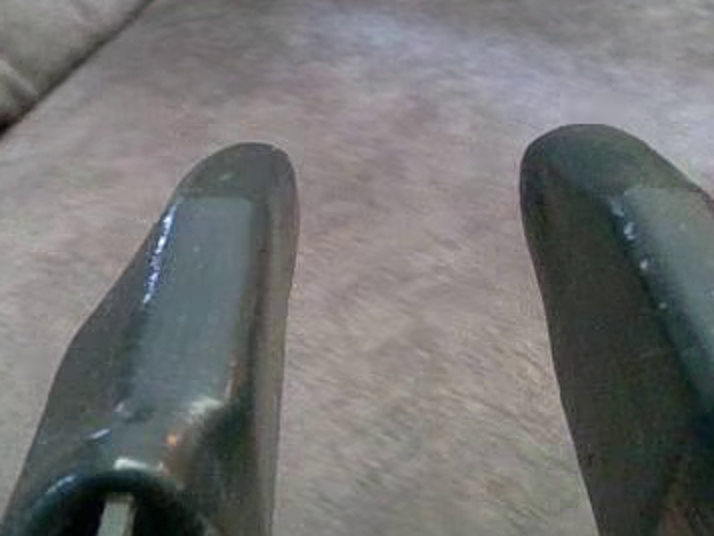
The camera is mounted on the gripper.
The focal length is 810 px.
- the point at (161, 241) depth value (metres): 0.067
- the seat cushion near (465, 63)–the point at (101, 41) distance (metres): 0.234
- estimated depth of the seat cushion near (465, 63) (metres): 0.396
- the point at (101, 41) observed depth (metres): 0.485
- the point at (471, 289) distance from lens (metres): 0.289
- estimated depth of the point at (305, 505) (metres): 0.260
- distance from camera to the point at (617, 189) (metres): 0.075
